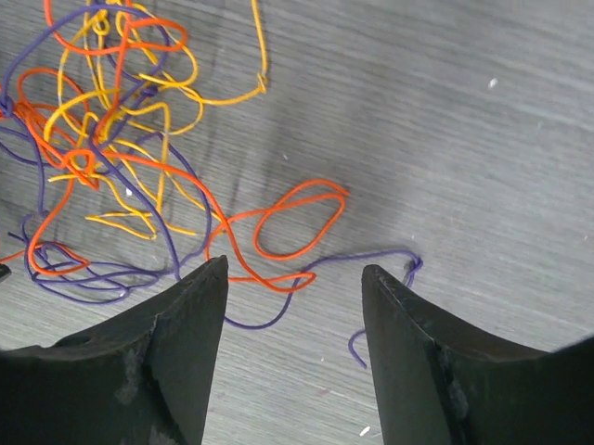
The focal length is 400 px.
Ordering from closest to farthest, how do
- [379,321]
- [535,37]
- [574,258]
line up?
1. [379,321]
2. [535,37]
3. [574,258]

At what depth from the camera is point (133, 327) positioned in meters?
0.083

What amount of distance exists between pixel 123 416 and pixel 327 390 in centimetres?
17.8

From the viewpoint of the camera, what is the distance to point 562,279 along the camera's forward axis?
0.183 m

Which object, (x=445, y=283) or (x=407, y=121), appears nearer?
(x=407, y=121)

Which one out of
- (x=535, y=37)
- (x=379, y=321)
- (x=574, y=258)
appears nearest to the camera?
(x=379, y=321)

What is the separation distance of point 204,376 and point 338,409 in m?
0.137

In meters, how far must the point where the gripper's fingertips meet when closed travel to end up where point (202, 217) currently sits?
0.071

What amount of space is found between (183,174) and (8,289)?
14.0 centimetres

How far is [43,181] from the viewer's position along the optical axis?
0.677ft

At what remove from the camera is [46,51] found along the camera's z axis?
186 millimetres

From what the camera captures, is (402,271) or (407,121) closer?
(407,121)

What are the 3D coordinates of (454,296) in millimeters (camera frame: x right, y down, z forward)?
(77, 36, 194)

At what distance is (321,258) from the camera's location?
0.198m

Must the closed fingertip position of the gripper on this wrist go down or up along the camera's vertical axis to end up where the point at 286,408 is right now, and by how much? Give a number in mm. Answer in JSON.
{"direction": "down", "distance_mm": 91}

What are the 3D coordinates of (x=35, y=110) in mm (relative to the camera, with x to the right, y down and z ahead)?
(-124, -53, 190)

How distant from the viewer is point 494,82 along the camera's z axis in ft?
0.528

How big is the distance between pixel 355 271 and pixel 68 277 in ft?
0.527

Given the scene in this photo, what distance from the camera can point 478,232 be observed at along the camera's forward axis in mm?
182

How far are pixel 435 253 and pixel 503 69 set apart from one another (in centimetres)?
8.3

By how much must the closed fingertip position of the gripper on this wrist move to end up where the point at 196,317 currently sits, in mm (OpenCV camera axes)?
(-25, 8, -44)

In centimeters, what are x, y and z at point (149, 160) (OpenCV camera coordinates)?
(-6.6, -2.8, 18.1)

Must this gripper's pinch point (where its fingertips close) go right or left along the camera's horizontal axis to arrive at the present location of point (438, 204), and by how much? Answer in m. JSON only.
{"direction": "right", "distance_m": 0.066}

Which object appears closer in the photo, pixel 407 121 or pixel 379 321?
pixel 379 321

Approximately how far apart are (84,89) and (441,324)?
18.6cm

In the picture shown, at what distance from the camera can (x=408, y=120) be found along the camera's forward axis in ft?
0.560

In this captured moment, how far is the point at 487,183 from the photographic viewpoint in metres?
0.174
